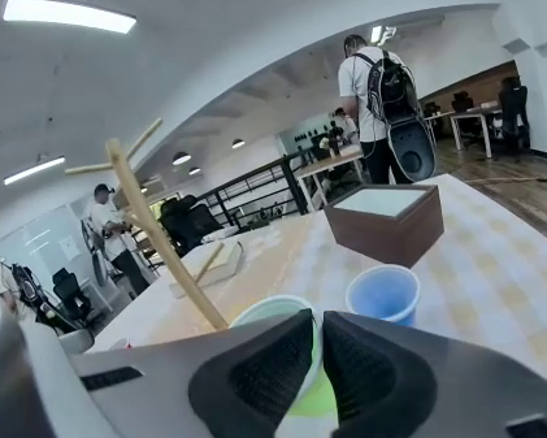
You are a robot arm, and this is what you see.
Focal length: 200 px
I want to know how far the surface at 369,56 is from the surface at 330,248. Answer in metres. 1.47
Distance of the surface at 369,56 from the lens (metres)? 1.04
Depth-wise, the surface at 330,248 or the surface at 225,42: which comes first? surface at 330,248
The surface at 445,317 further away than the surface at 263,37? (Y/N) N
